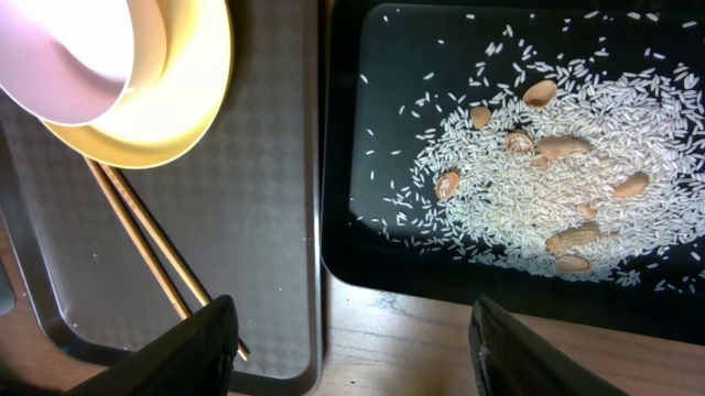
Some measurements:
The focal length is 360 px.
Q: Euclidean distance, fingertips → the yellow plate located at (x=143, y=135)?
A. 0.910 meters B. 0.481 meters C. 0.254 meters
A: C. 0.254 meters
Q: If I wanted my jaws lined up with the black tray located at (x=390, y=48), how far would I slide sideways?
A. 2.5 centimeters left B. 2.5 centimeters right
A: B. 2.5 centimeters right
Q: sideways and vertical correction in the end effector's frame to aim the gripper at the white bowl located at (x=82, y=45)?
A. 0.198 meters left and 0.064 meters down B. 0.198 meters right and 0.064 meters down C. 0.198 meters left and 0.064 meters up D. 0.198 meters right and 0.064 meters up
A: C. 0.198 meters left and 0.064 meters up
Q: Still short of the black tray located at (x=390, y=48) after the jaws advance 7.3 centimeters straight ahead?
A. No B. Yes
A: B. Yes
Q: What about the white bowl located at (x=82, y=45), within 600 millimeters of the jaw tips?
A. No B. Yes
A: B. Yes
